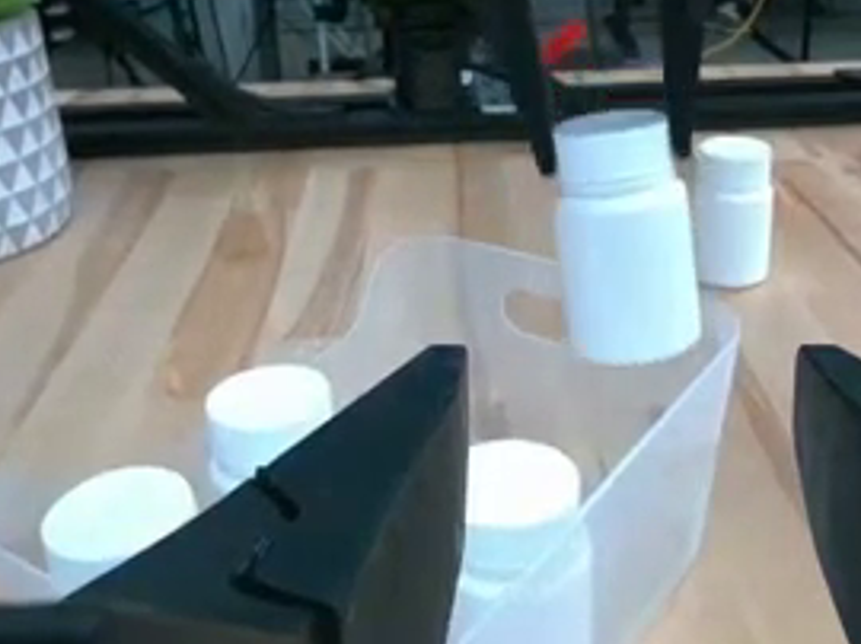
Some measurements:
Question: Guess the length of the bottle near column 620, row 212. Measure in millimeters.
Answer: Roughly 75 millimeters.

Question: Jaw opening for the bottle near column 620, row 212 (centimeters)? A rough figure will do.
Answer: Looks like 4 centimeters.

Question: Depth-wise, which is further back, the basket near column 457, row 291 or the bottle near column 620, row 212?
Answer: The farther one is the basket.

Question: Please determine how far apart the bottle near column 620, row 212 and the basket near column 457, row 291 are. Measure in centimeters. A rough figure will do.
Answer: About 11 centimeters, straight-line.

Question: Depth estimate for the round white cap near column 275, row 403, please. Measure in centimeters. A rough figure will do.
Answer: It's roughly 30 centimeters from the lens.

